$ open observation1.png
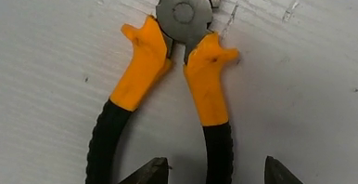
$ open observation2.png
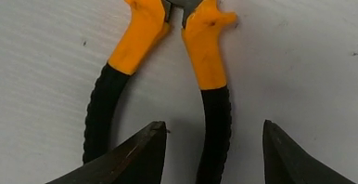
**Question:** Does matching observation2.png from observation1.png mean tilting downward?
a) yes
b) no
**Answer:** a) yes

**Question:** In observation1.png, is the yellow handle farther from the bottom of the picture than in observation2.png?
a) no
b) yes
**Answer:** a) no

